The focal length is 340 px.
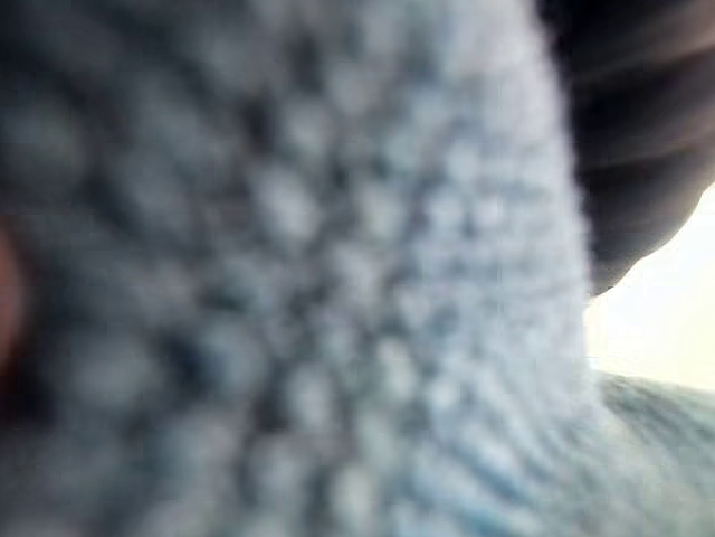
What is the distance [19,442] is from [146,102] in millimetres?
30

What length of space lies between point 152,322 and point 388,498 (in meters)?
0.023

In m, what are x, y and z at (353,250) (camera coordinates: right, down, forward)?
(-0.001, -0.002, 0.027)

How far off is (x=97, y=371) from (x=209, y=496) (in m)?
0.013

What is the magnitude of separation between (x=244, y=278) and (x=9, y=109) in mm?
21

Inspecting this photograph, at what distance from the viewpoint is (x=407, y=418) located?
27 mm

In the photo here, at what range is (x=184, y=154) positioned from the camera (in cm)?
3.1

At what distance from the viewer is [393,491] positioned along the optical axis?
2.4 centimetres

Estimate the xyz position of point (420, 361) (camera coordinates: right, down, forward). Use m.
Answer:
(0.005, 0.007, 0.029)

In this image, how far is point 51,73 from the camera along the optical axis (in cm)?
2.6

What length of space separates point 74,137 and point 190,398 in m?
0.023

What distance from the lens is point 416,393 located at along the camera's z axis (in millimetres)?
28

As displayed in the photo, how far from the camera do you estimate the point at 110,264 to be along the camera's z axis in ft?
0.090

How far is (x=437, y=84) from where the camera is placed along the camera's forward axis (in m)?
0.032

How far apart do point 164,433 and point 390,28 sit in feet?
0.122

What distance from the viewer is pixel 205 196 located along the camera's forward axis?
0.102 feet

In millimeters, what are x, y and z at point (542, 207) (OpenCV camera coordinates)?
(23, -9, 44)

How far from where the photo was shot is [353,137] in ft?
0.095
